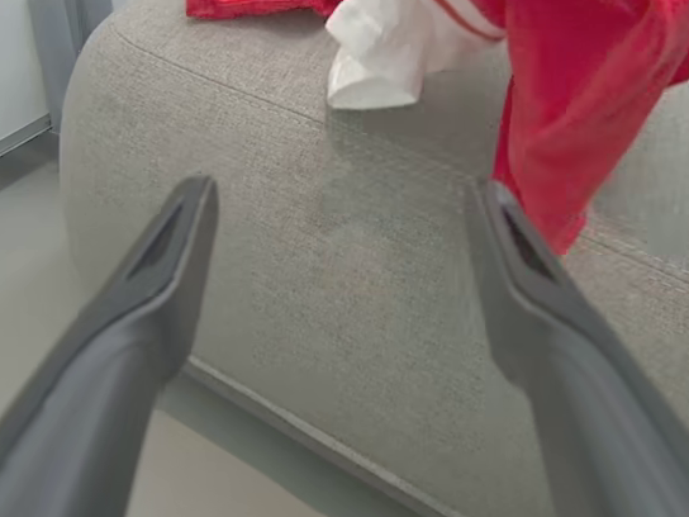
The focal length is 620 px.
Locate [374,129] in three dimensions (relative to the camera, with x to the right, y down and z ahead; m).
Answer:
(0.016, -0.067, 0.312)

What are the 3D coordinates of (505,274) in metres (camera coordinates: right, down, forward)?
(0.022, 0.002, 0.086)

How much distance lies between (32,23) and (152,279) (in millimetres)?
638

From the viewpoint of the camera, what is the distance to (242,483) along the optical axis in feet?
1.677

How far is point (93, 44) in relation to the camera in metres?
0.373

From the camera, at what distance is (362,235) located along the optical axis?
0.314 metres

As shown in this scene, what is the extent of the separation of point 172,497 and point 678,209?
0.408 m

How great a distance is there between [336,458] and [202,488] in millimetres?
125

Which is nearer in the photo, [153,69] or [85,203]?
[153,69]

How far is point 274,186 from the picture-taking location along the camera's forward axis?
1.069ft

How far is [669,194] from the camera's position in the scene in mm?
290

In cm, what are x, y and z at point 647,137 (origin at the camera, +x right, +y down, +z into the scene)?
(15.2, -6.1, 30.4)

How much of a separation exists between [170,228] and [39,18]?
2.033 ft

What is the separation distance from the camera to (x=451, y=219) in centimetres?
30.0

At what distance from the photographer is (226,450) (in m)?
0.526

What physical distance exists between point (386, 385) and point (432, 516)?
0.417 feet

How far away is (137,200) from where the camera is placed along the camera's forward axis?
0.370 m

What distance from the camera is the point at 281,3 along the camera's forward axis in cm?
32.8

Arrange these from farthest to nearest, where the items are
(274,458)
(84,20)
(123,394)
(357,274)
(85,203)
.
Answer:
(84,20) → (274,458) → (85,203) → (357,274) → (123,394)

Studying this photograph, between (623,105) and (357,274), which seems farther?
(357,274)

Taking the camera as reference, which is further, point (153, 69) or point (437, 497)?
point (437, 497)

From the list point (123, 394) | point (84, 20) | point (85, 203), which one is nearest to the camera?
point (123, 394)

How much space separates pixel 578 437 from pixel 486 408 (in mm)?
270
